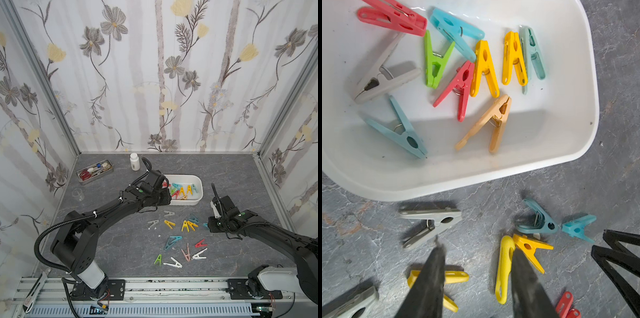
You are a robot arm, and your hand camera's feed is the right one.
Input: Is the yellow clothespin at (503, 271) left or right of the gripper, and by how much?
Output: 1.0 cm right
